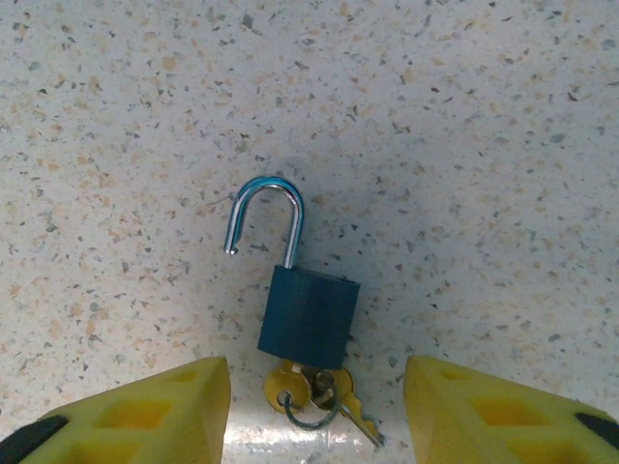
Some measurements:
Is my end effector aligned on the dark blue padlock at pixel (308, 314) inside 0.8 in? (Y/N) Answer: Y
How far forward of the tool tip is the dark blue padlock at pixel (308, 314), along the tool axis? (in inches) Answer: ~0.5 in
